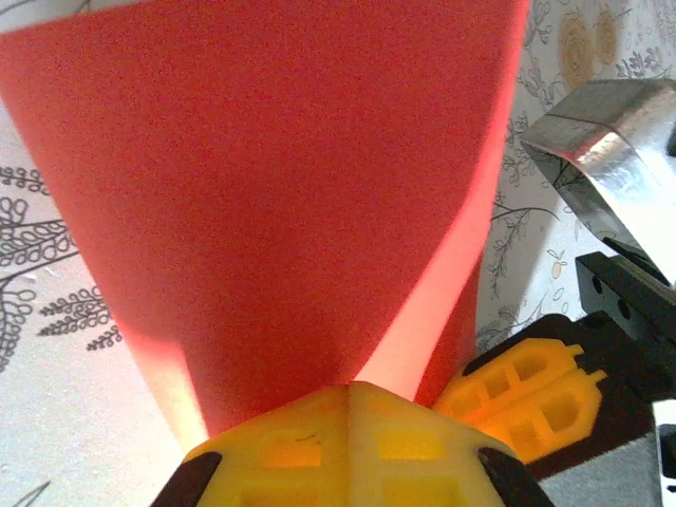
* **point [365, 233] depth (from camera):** 4 inches.
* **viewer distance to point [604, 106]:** 3 inches.
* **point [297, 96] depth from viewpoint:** 3 inches.
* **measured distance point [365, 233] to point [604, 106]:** 2 inches.
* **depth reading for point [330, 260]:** 3 inches.
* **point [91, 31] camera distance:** 3 inches.
